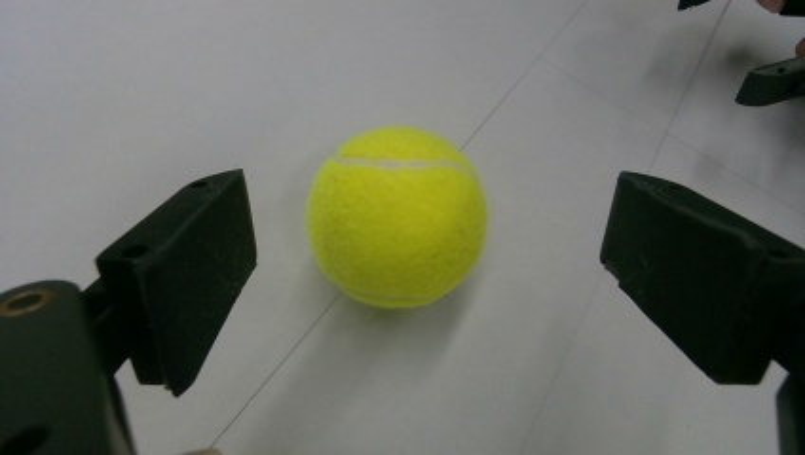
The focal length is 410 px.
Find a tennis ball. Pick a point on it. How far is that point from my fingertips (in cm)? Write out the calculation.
Where the fingertips would meet: pixel (420, 209), depth ≈ 10.8 cm
Tennis ball: pixel (397, 218), depth ≈ 12.6 cm
Ahead = object depth - fingertip depth = 12.6 - 10.8 = 1.8 cm
Right of the fingertips ≈ -0.6 cm
Down from the fingertips ≈ 0.2 cm
Total distance = √(ahead² + right² + down²) = √(1.8² + (-0.6)² + 0.2²) = 1.9 cm
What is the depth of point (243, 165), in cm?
19.1
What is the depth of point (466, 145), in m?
0.221
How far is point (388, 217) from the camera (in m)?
0.126
